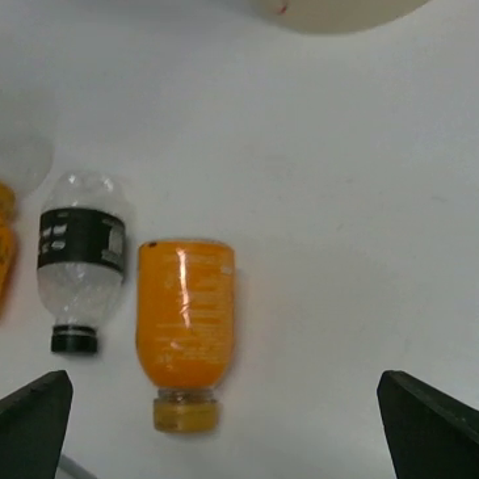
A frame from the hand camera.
If the image were wrongly displayed as its mirror image, which way would one look from the binned orange bottle at <187, 276> to find the dark label at <75, 234>, right or left?
[1] left
[2] right
2
To crop the dark label at <75, 234> out of this picture while leaving the binned orange bottle at <187, 276> in, which edge, left or right, should the crop come from?
[1] left
[2] right
1
